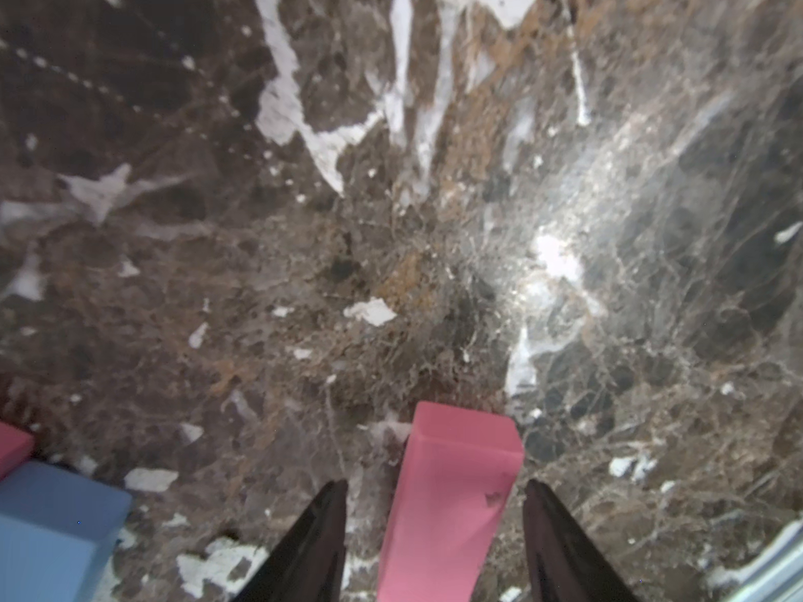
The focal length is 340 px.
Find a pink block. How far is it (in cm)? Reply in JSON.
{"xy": [465, 453], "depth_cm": 8.9}
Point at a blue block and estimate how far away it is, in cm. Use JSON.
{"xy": [45, 523], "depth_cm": 8.9}
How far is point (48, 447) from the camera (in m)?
0.097
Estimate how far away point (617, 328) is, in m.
0.095
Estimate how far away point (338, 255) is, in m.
0.084
